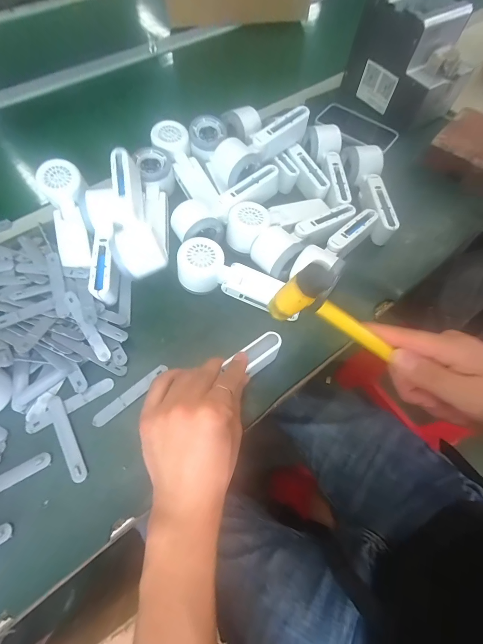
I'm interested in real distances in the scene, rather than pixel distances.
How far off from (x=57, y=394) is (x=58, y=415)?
0.023m

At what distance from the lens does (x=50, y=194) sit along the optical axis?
41.5cm

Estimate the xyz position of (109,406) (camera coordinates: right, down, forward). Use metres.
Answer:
(-0.147, 0.094, 0.339)

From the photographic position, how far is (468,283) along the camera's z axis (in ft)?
1.893

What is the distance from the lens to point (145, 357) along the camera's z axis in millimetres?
372

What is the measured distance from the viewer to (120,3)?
76.3 cm

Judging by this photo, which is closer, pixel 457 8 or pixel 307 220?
pixel 307 220

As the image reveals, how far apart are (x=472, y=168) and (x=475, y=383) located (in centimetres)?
43.7

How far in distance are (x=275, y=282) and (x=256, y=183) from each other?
5.60 inches

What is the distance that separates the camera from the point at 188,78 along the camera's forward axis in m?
0.830

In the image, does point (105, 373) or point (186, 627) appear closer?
point (186, 627)

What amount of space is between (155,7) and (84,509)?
3.564 ft

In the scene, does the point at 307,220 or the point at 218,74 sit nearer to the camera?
the point at 307,220

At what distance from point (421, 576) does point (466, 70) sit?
76.6cm

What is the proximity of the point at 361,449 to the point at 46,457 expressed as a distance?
433mm

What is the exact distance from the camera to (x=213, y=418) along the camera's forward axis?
24.4cm

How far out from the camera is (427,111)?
1.829 feet

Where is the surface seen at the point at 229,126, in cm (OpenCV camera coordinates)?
(-1.9, -31.8, 49.8)

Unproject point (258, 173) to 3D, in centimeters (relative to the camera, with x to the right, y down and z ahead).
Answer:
(2.3, -20.5, 42.2)

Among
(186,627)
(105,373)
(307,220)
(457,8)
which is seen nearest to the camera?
(186,627)

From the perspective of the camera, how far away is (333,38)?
2.994 feet

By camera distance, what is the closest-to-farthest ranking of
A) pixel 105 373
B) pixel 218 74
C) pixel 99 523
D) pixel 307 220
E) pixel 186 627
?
1. pixel 186 627
2. pixel 99 523
3. pixel 105 373
4. pixel 307 220
5. pixel 218 74

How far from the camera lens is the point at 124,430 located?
333 millimetres
